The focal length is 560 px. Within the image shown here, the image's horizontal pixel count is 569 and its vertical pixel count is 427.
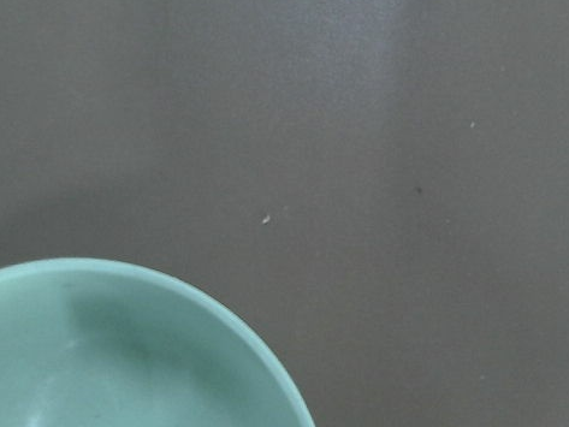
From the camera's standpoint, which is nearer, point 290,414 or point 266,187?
point 290,414

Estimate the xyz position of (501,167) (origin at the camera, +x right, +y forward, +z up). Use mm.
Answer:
(81, 208, 17)

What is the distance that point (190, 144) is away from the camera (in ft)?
0.681

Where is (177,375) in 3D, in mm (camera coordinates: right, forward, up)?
(-36, 192, -55)

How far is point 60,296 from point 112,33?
105mm

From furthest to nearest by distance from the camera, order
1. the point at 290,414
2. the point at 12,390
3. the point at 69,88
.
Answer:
the point at 69,88, the point at 12,390, the point at 290,414

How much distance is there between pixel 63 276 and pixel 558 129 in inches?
7.09

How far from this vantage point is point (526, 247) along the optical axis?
0.205 meters

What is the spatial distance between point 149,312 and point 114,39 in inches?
4.27

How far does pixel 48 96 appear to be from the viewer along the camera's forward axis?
0.684 feet

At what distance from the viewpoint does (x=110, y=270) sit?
0.150 meters

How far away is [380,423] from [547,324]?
0.232 feet

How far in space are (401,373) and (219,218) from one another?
8.6cm

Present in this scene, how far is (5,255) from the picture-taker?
0.204 meters

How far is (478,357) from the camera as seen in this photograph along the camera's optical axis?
0.663 feet

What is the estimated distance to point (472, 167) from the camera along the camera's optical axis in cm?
20.7

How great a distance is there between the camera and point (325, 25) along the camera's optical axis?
211 millimetres

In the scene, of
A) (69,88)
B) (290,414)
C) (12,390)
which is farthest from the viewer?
(69,88)

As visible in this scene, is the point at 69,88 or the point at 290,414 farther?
the point at 69,88

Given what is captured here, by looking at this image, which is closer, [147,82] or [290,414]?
[290,414]

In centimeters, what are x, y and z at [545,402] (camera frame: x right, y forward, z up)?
(9.4, 20.1, -6.8)

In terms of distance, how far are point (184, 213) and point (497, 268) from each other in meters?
0.117

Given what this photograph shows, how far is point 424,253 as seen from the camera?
205mm
